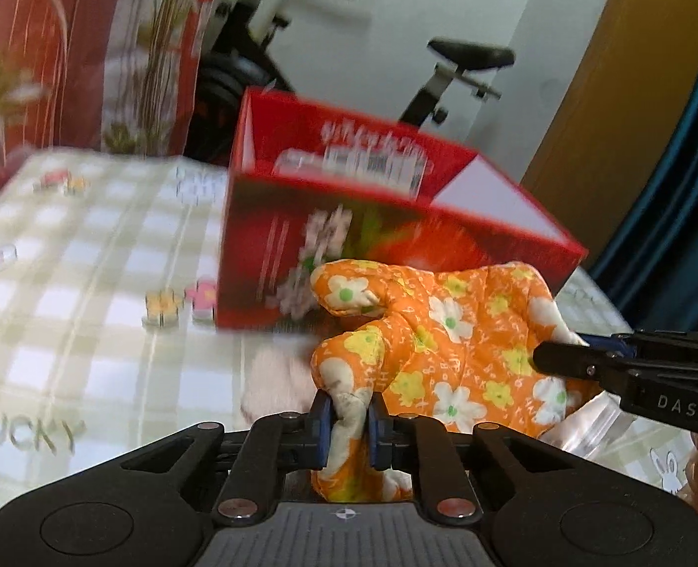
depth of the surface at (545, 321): 21 cm.
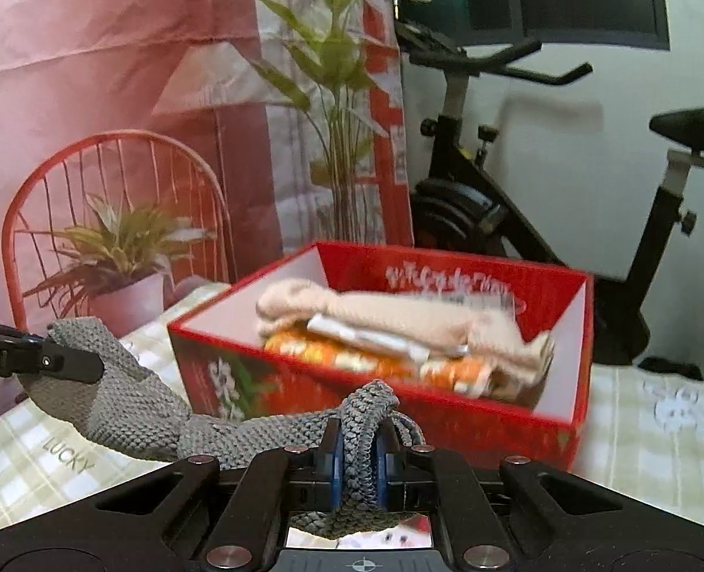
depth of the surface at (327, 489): 9 cm.
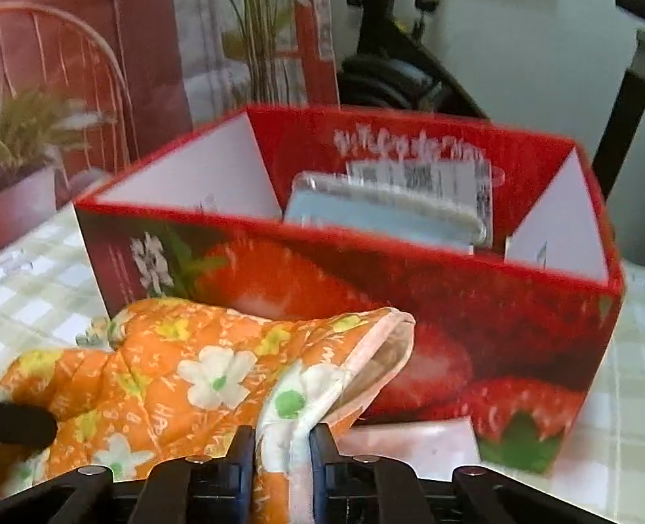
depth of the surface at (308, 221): 46 cm.
